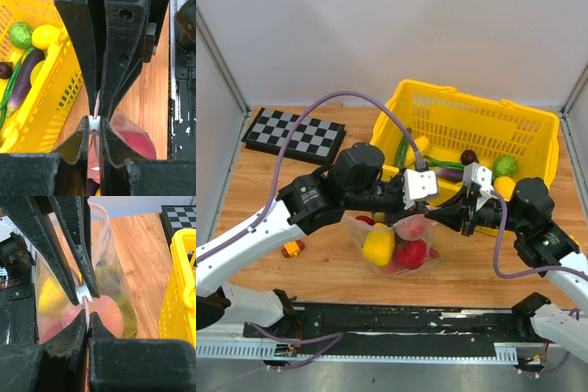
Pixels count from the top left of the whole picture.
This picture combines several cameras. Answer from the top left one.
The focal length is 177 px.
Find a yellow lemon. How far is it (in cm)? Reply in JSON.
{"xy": [44, 36], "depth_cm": 47.3}
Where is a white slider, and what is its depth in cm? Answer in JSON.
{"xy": [94, 121], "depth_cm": 13.4}
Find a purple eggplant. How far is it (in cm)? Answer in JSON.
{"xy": [22, 81], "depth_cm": 47.1}
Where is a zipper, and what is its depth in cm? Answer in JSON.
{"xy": [97, 107], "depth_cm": 15.1}
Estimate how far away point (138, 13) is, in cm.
9.2
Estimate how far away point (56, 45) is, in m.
0.259
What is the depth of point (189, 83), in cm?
43.9
